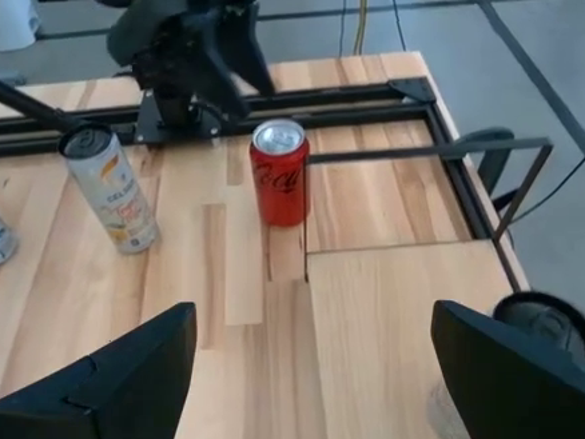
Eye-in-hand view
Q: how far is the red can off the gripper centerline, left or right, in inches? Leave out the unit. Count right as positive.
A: -0.4
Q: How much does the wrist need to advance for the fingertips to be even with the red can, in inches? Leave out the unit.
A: 14.5
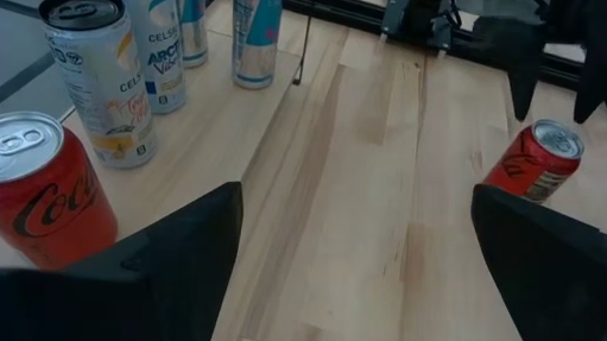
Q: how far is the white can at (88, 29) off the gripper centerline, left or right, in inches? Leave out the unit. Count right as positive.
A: -7.0
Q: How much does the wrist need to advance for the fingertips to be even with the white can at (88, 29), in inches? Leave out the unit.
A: 6.8
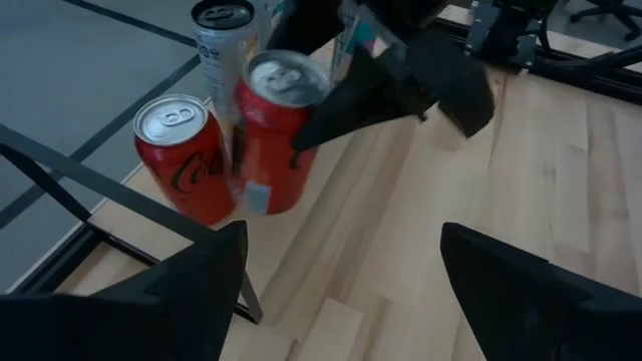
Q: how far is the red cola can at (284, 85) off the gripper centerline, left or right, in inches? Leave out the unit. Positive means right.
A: -1.3
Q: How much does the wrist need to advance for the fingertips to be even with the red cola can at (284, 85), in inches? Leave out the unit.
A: 4.2
